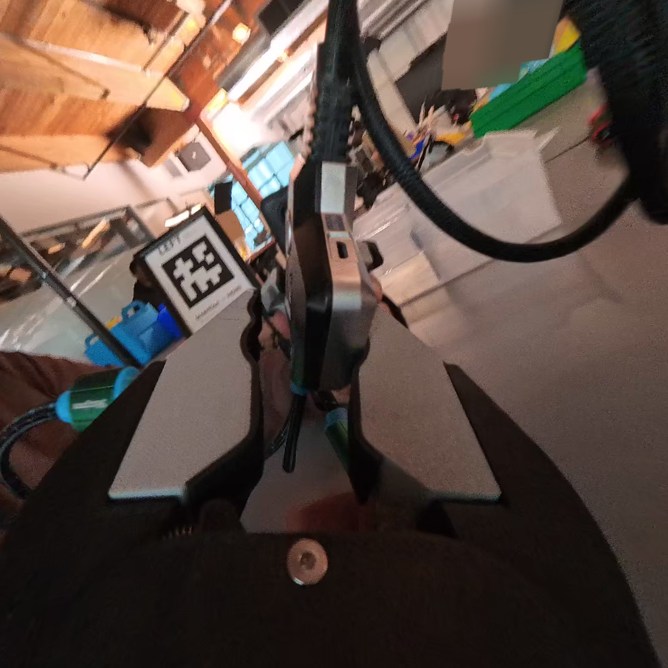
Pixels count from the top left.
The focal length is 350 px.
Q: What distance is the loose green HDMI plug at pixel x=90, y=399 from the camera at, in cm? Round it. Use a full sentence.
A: From where the picture was taken, the loose green HDMI plug at pixel x=90, y=399 is about 11cm away.
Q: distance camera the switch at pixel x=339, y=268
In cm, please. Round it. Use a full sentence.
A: The depth at the switch at pixel x=339, y=268 is 9cm.
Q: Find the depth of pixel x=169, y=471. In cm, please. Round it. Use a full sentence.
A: From where the picture was taken, pixel x=169, y=471 is about 6cm away.
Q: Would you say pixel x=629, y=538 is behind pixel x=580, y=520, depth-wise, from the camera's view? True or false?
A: True
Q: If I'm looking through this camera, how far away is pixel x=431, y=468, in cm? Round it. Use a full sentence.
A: The picture puts pixel x=431, y=468 at a depth of 7cm.
